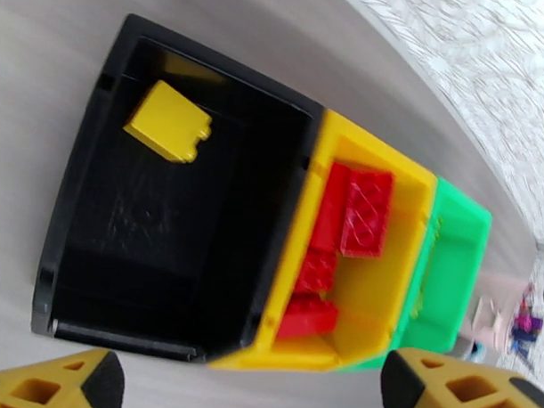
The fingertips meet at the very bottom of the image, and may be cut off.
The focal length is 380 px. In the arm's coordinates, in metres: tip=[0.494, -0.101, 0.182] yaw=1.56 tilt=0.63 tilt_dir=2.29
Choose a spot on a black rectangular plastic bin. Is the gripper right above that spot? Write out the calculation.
Black rectangular plastic bin: at (160, 257)
Spot straight below the gripper: (121, 254)
Error right in the picture ≈ 0.027 m
Error up in the picture ≈ -0.003 m
Picture right, in the arm's axes = (cos(yaw), sin(yaw)) = (cos(1.56), sin(1.56)) = (0.011, 1.000)
Picture up, in the arm's axes = (-sin(yaw), cos(yaw)) = (-1.000, 0.011)
Move = error right × picture right + error up × picture up = 0.027 × (0.011, 1.000) + (-0.003) × (-1.000, 0.011) = (0.003, 0.027) m
Goal = tip + move = (0.494, -0.101) + (0.003, 0.027) = (0.497, -0.074) m
Length of the move = √(0.003² + 0.027²) = 0.027 m
Lined up (within 0.02 m)? 0.027 ≥ 0.02, so no
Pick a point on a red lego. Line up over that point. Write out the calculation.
Red lego: at (309, 314)
Spot straight below the gripper: (121, 254)
Error right in the picture ≈ 0.127 m
Error up in the picture ≈ -0.052 m
Picture right, in the arm's axes = (cos(yaw), sin(yaw)) = (cos(1.56), sin(1.56)) = (0.011, 1.000)
Picture up, in the arm's axes = (-sin(yaw), cos(yaw)) = (-1.000, 0.011)
Move = error right × picture right + error up × picture up = 0.127 × (0.011, 1.000) + (-0.052) × (-1.000, 0.011) = (0.053, 0.126) m
Goal = tip + move = (0.494, -0.101) + (0.053, 0.126) = (0.547, 0.025) m
Length of the move = √(0.053² + 0.126²) = 0.137 m
Lined up already (within 0.02 m)? 0.137 ≥ 0.02, so no
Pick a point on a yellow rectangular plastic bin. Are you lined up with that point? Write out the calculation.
Yellow rectangular plastic bin: at (370, 286)
Spot straight below the gripper: (121, 254)
Error right in the picture ≈ 0.174 m
Error up in the picture ≈ -0.034 m
Picture right, in the arm's axes = (cos(yaw), sin(yaw)) = (cos(1.56), sin(1.56)) = (0.011, 1.000)
Picture up, in the arm's axes = (-sin(yaw), cos(yaw)) = (-1.000, 0.011)
Move = error right × picture right + error up × picture up = 0.174 × (0.011, 1.000) + (-0.034) × (-1.000, 0.011) = (0.036, 0.174) m
Goal = tip + move = (0.494, -0.101) + (0.036, 0.174) = (0.530, 0.073) m
Length of the move = √(0.036² + 0.174²) = 0.178 m
Lined up (within 0.02 m)? 0.178 ≥ 0.02, so no
